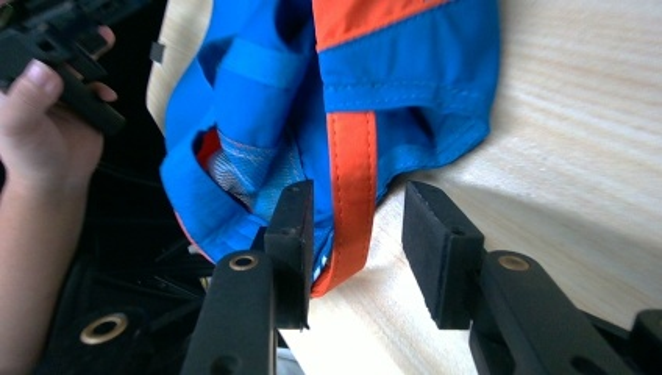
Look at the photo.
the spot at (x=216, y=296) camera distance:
6 centimetres.
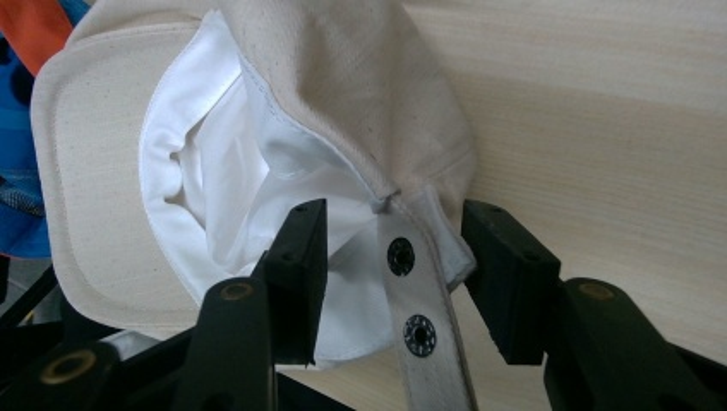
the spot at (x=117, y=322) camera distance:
25 centimetres.
